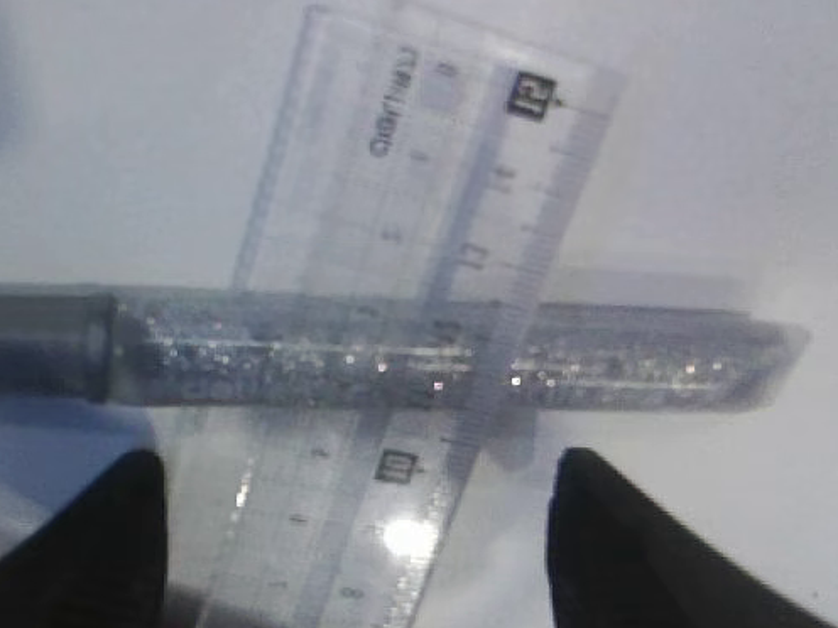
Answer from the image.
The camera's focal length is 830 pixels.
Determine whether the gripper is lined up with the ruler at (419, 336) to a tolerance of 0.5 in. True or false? false
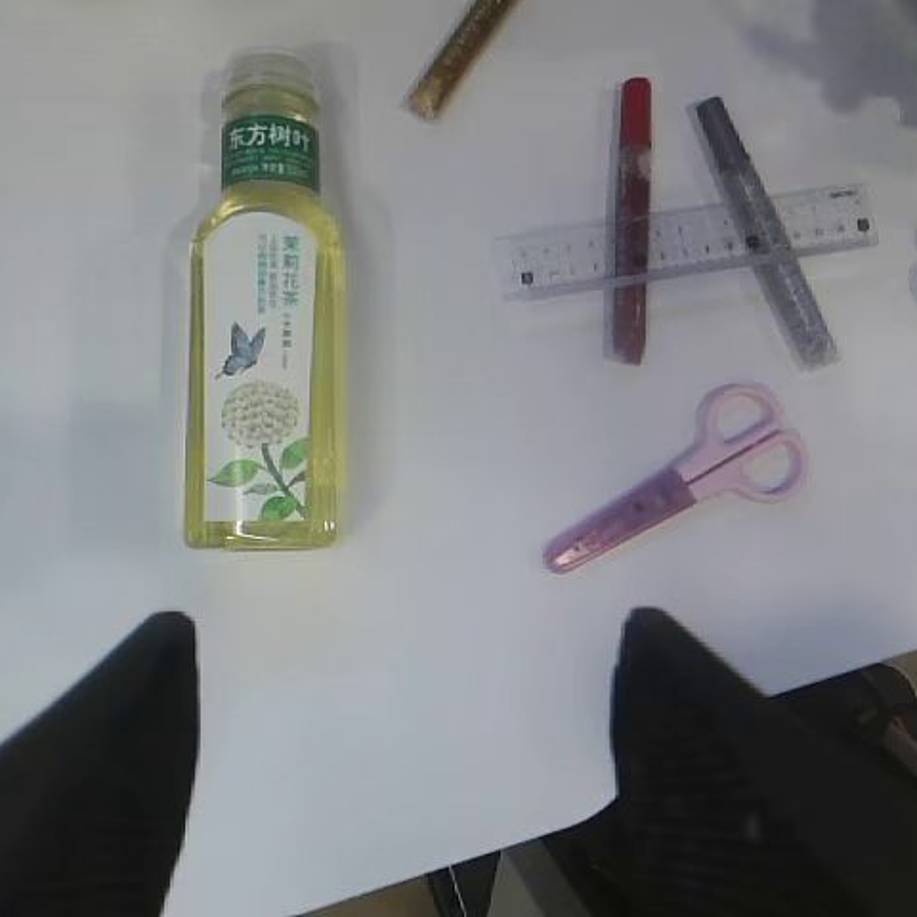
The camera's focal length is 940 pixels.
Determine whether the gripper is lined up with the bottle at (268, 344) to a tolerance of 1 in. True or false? false
